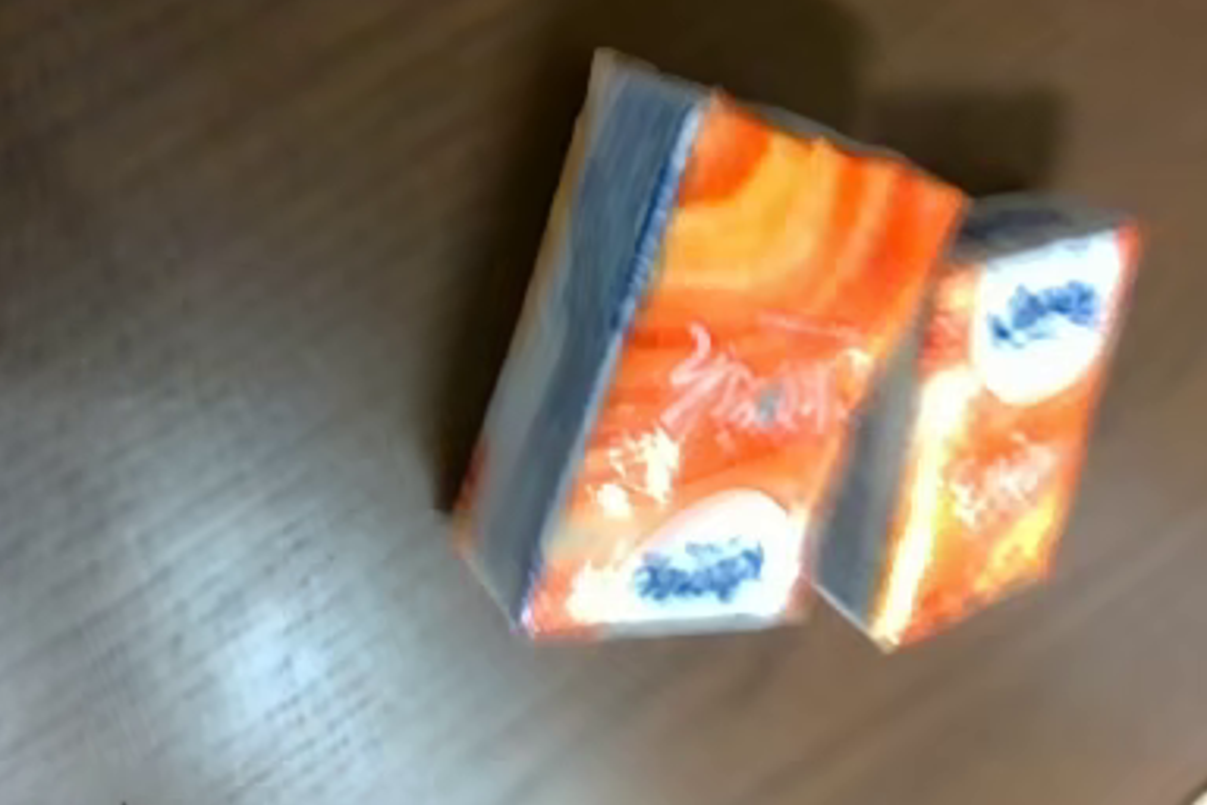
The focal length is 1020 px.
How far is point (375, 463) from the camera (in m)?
0.14
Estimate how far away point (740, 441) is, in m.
0.14
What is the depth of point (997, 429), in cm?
17.4
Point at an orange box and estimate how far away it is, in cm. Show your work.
Location: (743, 237)
Edges: (602, 631), (786, 116)
Size in the image = √((786 - 602)² + (631 - 116)²) = 547 px
Real size ≈ 7.3 cm
Depth = focal length × real size / size in the image = 1020 × 7.3 / 547 = 13.6 cm
